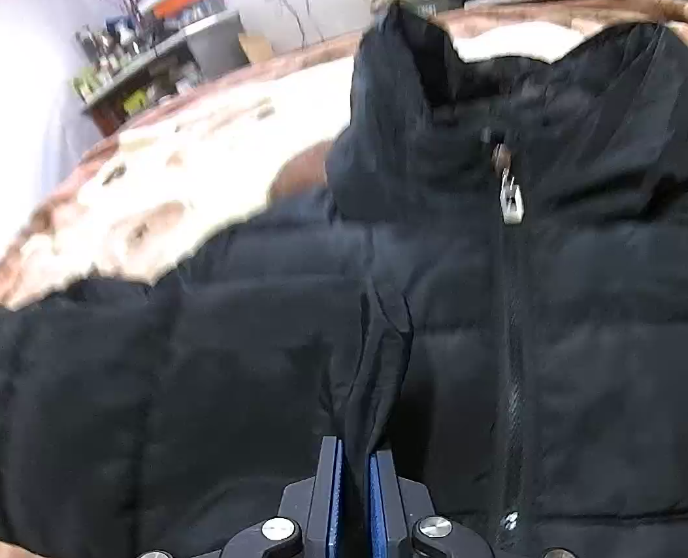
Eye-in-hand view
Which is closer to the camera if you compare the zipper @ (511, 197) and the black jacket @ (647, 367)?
Looks like the black jacket.
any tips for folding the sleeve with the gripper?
grip the cuff firmly, move slowly
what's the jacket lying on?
It's lying on a cream and brown patterned cloth.
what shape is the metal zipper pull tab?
roughly rectangular
